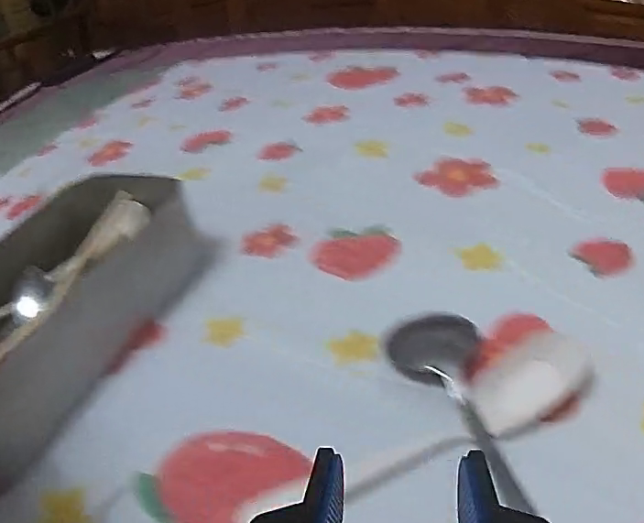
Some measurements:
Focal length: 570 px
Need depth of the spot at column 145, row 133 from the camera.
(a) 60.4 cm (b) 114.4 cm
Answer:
(a)
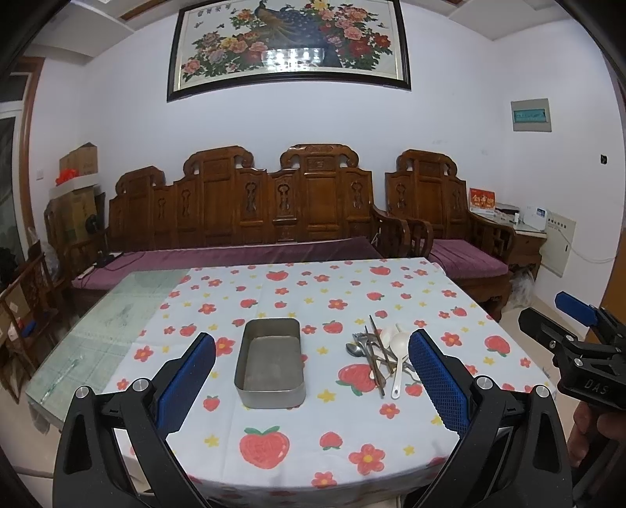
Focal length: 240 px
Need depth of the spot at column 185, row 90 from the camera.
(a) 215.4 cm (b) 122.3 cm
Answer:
(b)
